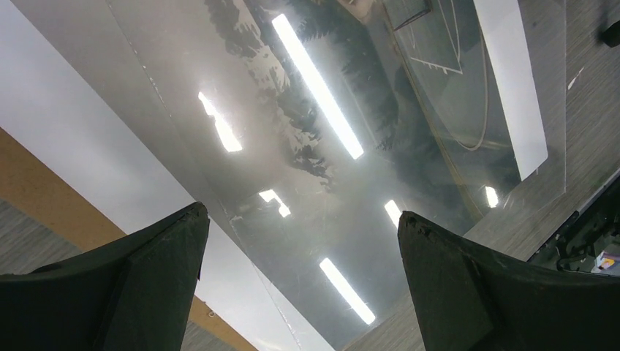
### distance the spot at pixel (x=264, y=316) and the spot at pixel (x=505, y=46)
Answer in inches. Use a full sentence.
The spot at pixel (x=264, y=316) and the spot at pixel (x=505, y=46) sit about 10.6 inches from each other.

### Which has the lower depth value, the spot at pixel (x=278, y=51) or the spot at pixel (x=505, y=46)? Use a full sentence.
Comparing the spot at pixel (x=278, y=51) and the spot at pixel (x=505, y=46), the smaller distance from the camera belongs to the spot at pixel (x=278, y=51).

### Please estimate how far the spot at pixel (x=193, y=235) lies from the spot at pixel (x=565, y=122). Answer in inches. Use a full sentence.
Between the spot at pixel (x=193, y=235) and the spot at pixel (x=565, y=122), the distance is 13.8 inches.

